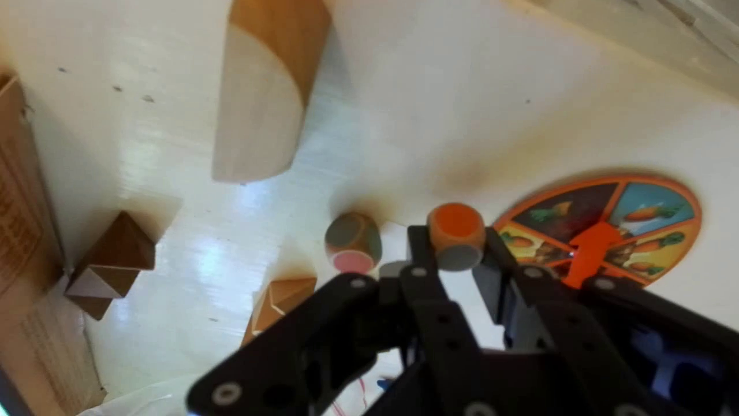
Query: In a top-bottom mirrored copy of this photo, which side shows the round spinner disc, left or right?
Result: right
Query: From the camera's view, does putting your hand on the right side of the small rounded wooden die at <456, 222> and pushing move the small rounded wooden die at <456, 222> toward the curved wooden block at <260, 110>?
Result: yes
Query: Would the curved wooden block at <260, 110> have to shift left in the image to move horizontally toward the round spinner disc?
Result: no
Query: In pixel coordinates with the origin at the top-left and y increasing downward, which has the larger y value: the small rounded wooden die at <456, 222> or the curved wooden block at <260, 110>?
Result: the small rounded wooden die
